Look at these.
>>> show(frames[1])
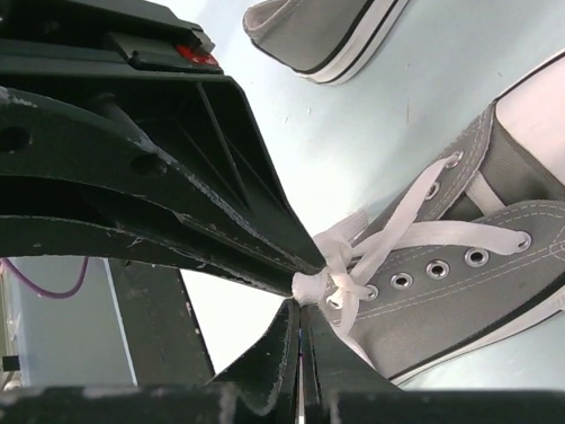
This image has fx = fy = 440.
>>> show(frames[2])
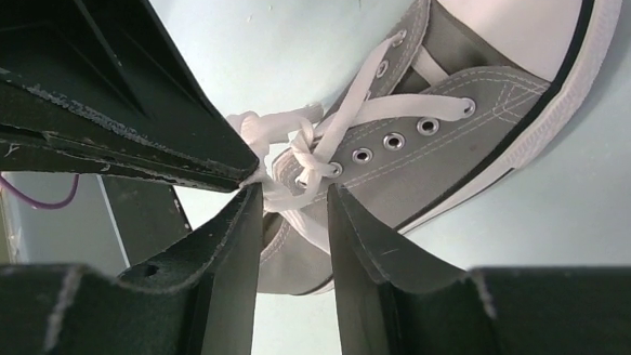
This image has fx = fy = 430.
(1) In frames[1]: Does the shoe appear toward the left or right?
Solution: Right.
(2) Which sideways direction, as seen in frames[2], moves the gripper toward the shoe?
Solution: Right.
